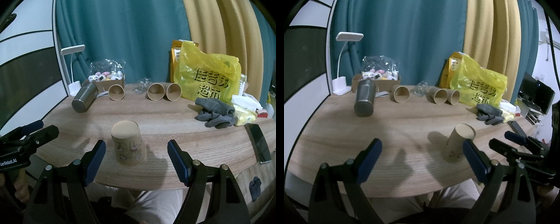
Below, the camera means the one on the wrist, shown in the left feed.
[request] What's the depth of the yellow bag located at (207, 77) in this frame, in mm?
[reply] Looking through the camera, the yellow bag located at (207, 77) is about 345 mm away.
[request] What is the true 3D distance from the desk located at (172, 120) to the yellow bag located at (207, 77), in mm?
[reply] In the real scene, the desk located at (172, 120) and the yellow bag located at (207, 77) are separated by 242 mm, point to point.
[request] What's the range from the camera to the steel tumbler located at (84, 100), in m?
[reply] From the viewpoint of this photo, the steel tumbler located at (84, 100) is 0.393 m away.
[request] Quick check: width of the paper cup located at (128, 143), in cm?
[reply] Measured across, the paper cup located at (128, 143) comes to 5.5 cm.
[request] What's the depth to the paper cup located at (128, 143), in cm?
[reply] The paper cup located at (128, 143) lies at roughly 17.6 cm from the camera.
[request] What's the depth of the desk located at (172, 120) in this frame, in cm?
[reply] Along the camera's viewing axis, the desk located at (172, 120) is 31.7 cm out.
